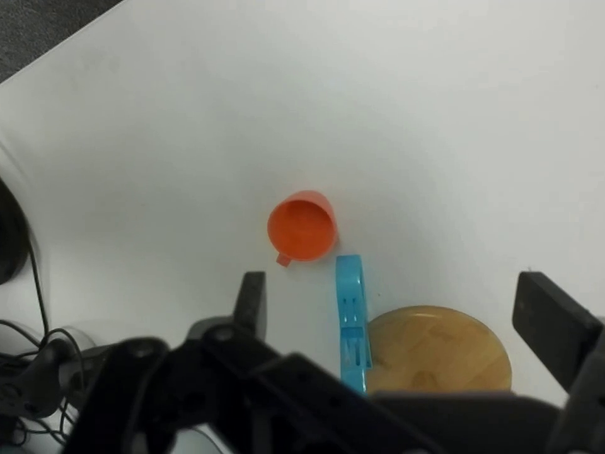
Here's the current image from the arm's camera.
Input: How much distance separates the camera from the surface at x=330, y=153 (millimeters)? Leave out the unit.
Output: 396
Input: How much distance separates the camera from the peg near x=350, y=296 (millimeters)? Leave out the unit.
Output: 411
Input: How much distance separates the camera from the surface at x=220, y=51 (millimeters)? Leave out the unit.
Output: 374
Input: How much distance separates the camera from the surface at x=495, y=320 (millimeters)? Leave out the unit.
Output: 444
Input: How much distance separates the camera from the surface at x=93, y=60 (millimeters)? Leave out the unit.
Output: 395
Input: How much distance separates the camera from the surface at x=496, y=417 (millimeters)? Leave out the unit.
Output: 90
